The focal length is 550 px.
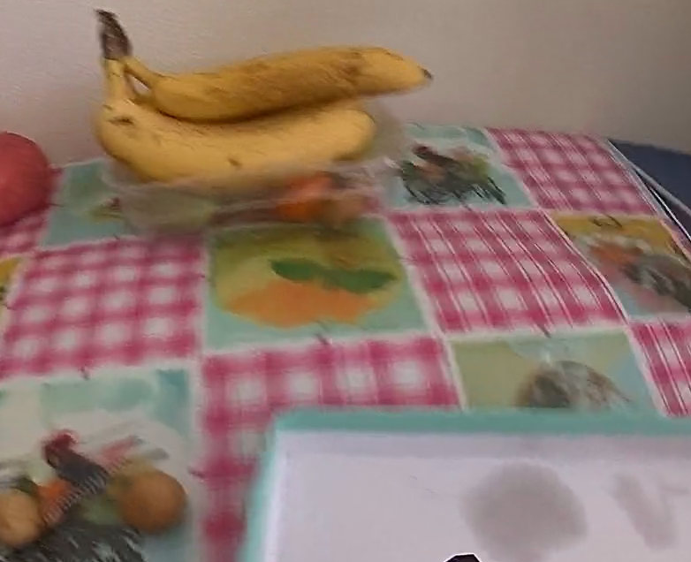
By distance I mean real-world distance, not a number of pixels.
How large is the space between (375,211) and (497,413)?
183 mm

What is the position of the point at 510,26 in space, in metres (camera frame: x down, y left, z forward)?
(-0.226, -0.153, 0.426)

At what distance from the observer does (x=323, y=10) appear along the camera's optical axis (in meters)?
0.399

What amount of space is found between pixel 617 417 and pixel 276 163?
220mm

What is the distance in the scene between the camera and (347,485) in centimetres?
21.4

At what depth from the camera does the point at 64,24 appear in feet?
1.183

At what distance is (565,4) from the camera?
0.417m

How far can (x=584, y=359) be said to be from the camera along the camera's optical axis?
0.271m

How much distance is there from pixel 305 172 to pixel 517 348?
14.9 cm

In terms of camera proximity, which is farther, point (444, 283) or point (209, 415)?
point (444, 283)

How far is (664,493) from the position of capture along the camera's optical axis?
0.218 m

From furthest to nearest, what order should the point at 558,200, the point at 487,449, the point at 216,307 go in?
the point at 558,200, the point at 216,307, the point at 487,449

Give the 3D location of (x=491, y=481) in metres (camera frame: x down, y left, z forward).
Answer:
(0.082, -0.067, 0.220)

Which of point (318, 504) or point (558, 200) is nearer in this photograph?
point (318, 504)

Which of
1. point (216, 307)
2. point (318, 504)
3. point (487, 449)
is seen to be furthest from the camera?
point (216, 307)

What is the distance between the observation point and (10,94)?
0.380m

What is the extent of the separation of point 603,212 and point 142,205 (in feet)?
1.095

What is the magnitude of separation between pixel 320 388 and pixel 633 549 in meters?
0.166

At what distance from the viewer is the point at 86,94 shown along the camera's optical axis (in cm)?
39.9

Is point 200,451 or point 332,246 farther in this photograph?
point 332,246

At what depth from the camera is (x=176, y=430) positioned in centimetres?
23.1

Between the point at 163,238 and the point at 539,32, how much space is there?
36.9cm

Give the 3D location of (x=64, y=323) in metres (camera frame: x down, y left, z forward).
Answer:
(0.019, 0.155, 0.273)
